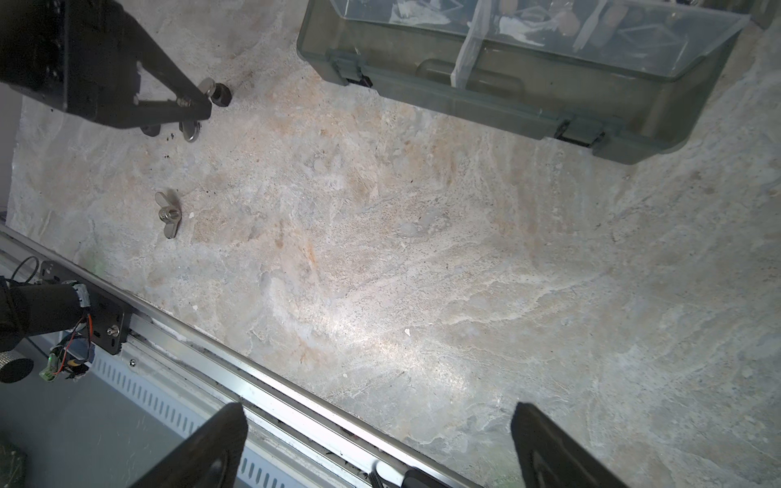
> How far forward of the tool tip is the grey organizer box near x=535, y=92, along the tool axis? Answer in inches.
8.0 inches
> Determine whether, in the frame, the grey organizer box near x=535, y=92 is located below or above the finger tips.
above
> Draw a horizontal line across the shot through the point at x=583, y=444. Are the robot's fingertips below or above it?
above
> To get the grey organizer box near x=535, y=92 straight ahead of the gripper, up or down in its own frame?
up
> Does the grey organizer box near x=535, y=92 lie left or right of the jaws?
right
